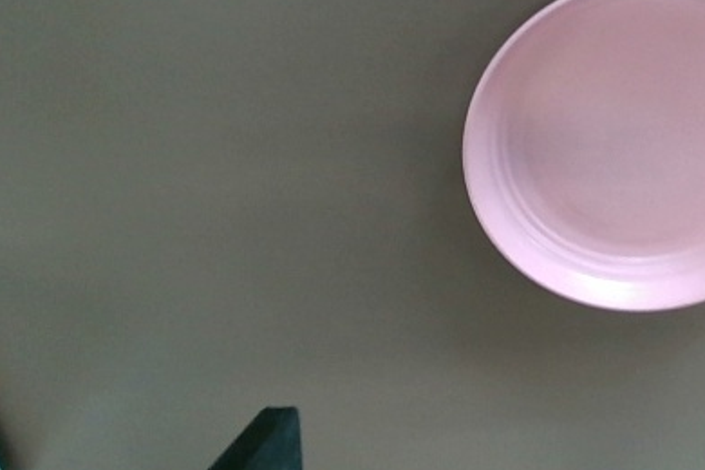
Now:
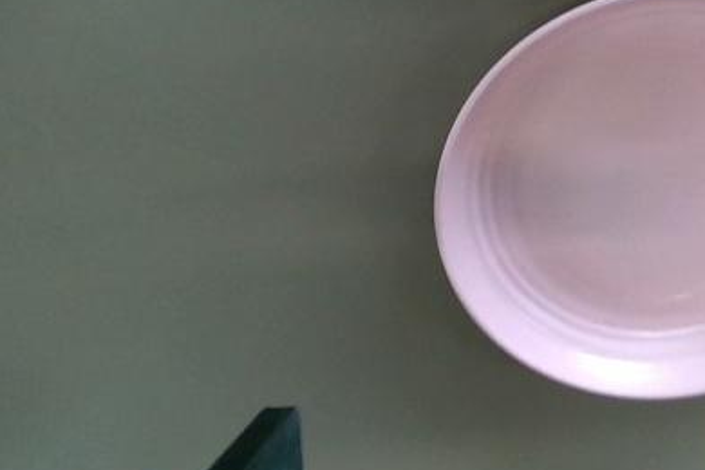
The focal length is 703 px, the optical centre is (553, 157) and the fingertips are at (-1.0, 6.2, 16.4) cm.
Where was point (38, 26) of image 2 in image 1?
[148, 3]
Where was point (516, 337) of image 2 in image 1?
[528, 261]
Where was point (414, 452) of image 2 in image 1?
[441, 362]
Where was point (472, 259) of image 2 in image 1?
[493, 197]
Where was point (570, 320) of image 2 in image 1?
[572, 248]
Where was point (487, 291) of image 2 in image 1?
[505, 224]
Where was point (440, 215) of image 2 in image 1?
[467, 161]
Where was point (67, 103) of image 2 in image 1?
[165, 65]
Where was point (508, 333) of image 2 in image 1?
[523, 258]
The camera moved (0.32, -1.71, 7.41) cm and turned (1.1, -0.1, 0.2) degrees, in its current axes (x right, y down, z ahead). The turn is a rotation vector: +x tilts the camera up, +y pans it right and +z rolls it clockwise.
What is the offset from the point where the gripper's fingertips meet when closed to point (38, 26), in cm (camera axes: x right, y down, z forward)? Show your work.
In image 1: (148, 3)
Lens distortion: small
Corrected for the turn = (148, 3) rotated by (-1.1, 0.1, -0.2) degrees = (151, 19)
Shift in x = 151 - 38 = 113 px
Pixels from centre = 151 - 553 = -402 px
Depth = (focal length · move right - pixels from centre · move ahead) / shift = (703 · 0.32 - (-402) · 7.41) / 113 = (224.96 - (-2978.82)) / 113 = 3203.78 / 113 = 28.4 cm
Right of the camera ≈ -21.1 cm
Down from the camera ≈ -5.4 cm
From the fingertips = (right, down, depth) - fingertips = (-21.1, -5.4, 28.4) - (-1.0, 6.2, 16.4) = (-20.1, -11.6, 12.0) cm
Is that point where the fingertips would close? no
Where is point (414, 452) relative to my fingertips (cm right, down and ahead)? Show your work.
In image 1: (441, 362)
Lens distortion: small
Corrected for the turn = (441, 362) rotated by (-1.1, 0.1, -0.2) degrees = (442, 377)
Shift in y = 377 - 452 = -75 px
Pixels from centre = 377 - 157 = 220 px
Depth = (focal length · move down - pixels from centre · move ahead) / shift = (703 · (-1.71) - 220 · 7.41) / (-75) = (-1202.13 - 1630.2) / (-75) = -2832.33 / (-75) = 37.8 cm
Right of the camera = (x - centre x) · depth / focal length = (414 - 553) · 37.8 / 703 = -7.5 cm
Down from the camera = (y - centre y) · depth / focal length = (452 - 157) · 37.8 / 703 = 15.9 cm
From the fingertips = (right, down, depth) - fingertips = (-7.5, 15.9, 37.8) - (-1.0, 6.2, 16.4) = (-6.5, 9.7, 21.4) cm
Is that point where the fingertips would close? no
